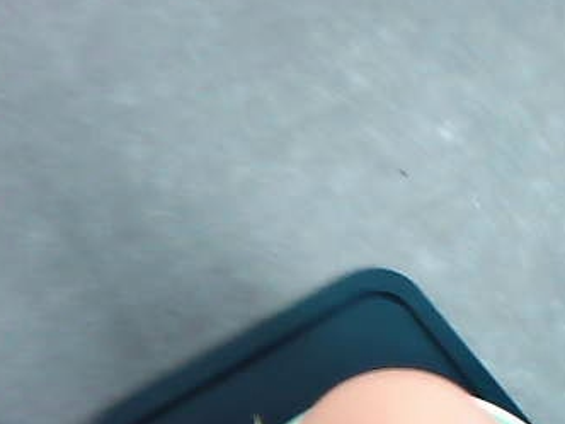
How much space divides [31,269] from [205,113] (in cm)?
12.6

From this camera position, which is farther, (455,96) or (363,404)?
(455,96)

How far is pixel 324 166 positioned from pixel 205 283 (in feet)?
0.311

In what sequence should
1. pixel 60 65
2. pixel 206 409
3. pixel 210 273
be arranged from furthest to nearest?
1. pixel 60 65
2. pixel 210 273
3. pixel 206 409

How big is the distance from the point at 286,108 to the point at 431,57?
98 millimetres

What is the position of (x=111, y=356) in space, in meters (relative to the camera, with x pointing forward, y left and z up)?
(0.360, 0.076, -0.065)

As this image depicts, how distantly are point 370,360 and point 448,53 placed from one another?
0.715 feet

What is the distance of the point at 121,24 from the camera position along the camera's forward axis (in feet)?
1.614

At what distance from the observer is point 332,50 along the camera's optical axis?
48.0cm

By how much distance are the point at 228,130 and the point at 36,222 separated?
0.358 feet

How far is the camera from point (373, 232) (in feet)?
1.305

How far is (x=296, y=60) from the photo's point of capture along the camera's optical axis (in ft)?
1.557

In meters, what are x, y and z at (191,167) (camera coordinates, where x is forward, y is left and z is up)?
(0.426, 0.047, 0.023)

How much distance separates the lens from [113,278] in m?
0.385

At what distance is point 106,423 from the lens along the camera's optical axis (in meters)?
0.335

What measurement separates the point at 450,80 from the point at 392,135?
0.058 meters

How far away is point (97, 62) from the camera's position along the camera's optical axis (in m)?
0.473

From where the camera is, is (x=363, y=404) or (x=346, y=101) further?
(x=346, y=101)

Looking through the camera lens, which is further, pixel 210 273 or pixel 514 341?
pixel 210 273

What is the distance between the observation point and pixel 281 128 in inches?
17.42

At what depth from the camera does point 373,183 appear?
0.418m

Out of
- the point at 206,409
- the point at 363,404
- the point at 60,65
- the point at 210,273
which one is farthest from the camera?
the point at 60,65

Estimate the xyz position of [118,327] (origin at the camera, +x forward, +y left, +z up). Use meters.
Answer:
(0.369, 0.074, -0.054)
